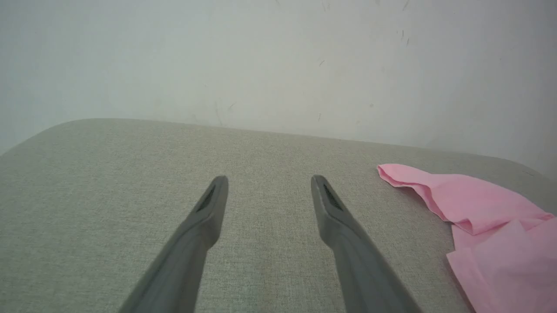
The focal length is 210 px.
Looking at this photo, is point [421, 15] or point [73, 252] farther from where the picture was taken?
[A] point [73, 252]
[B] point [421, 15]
[B]
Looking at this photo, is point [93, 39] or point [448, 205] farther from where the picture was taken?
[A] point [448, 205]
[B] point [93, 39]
[B]
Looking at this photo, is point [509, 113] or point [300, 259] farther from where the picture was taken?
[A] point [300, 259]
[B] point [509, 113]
[B]
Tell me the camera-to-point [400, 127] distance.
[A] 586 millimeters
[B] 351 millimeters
[A]
